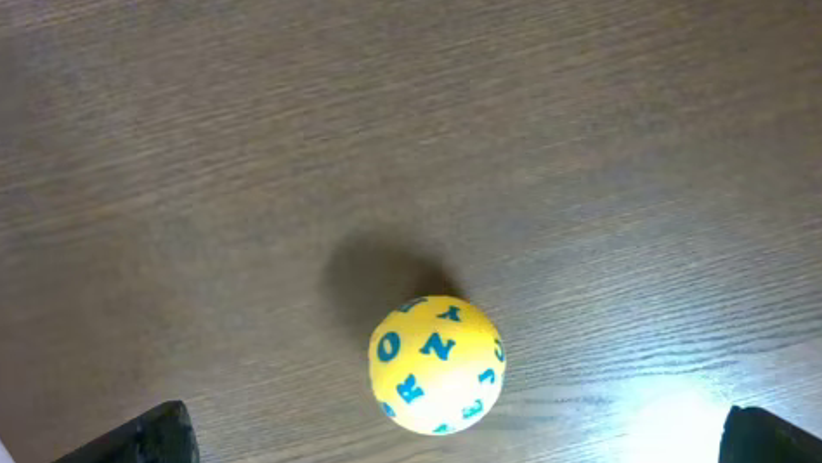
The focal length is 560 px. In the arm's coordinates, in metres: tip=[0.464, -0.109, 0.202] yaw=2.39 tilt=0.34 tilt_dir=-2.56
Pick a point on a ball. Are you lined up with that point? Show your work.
Ball: pixel (437, 351)
Spot straight below the gripper: (433, 253)
Offset right in the picture ~ 0.000 m
Offset up in the picture ~ -0.034 m
Picture right, in the arm's axes = (cos(yaw), sin(yaw)) = (cos(2.39), sin(2.39)) = (-0.731, 0.683)
Picture up, in the arm's axes = (-sin(yaw), cos(yaw)) = (-0.683, -0.731)
Move = offset right * picture right + offset up * picture up = 0.000 * (-0.731, 0.683) + (-0.034) * (-0.683, -0.731) = (0.023, 0.025) m
Target = tip + move = (0.464, -0.109) + (0.023, 0.025) = (0.487, -0.084) m
Length of the move = sqrt(0.023**2 + 0.025**2) = 0.034 m
Lined up (within 0.02 m)? 0.034 >= 0.02, so no
